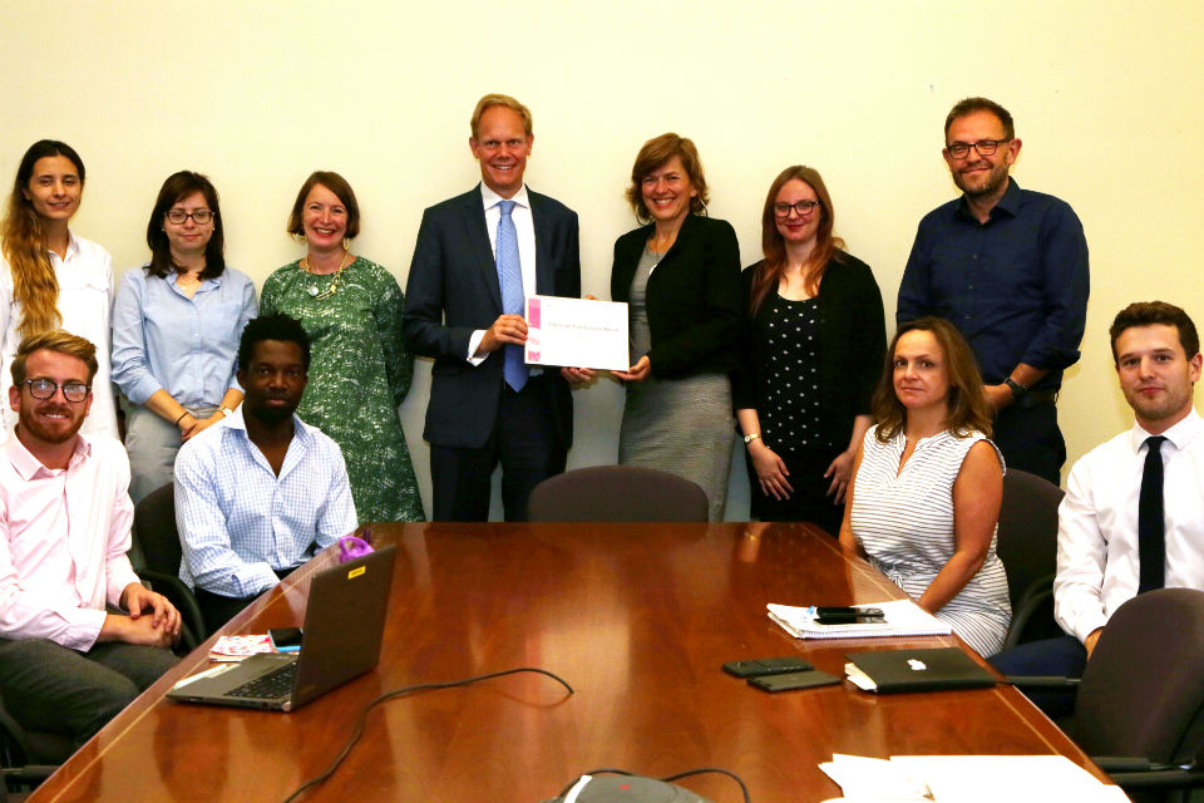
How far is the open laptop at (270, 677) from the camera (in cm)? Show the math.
Edges: (195, 704), (395, 547)
Physical size parallel to the image plane: about 42.7 cm
Size in pixels = sqrt((395 - 195)^2 + (704 - 547)^2) = 254 px
Focal length: about 1140 px
Depth = focal length * physical size / size in pixels = 1140 * 42.7 / 254 = 191.6 cm
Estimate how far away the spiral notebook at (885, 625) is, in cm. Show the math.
Edges: (774, 622), (936, 617)
Physical size parallel to the image plane: about 32.3 cm
Size in pixels = sqrt((936 - 774)^2 + (622 - 617)^2) = 162 px
Depth = focal length * physical size / size in pixels = 1140 * 32.3 / 162 = 227.3 cm
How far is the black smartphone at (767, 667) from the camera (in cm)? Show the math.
Edges: (724, 671), (811, 663)
Physical size parallel to the image plane: about 15.5 cm
Size in pixels = sqrt((811 - 724)^2 + (671 - 663)^2) = 87 px
Depth = focal length * physical size / size in pixels = 1140 * 15.5 / 87 = 203.1 cm
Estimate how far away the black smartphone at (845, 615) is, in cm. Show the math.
Edges: (815, 615), (884, 614)
Physical size parallel to the image plane: about 13.8 cm
Size in pixels = sqrt((884 - 815)^2 + (615 - 614)^2) = 69 px
Depth = focal length * physical size / size in pixels = 1140 * 13.8 / 69 = 228.0 cm
